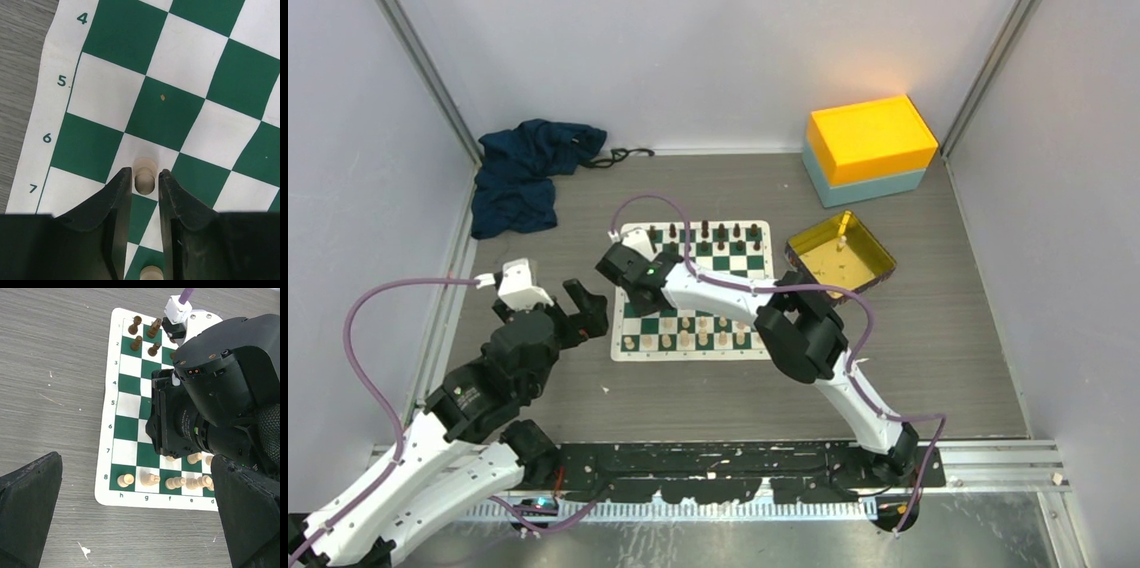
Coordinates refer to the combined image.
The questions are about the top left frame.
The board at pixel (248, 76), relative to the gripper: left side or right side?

That's right.

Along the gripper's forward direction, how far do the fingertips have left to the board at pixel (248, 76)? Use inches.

About 1.7 in along the axis.

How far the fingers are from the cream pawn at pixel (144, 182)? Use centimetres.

Estimated at 1.1 cm.

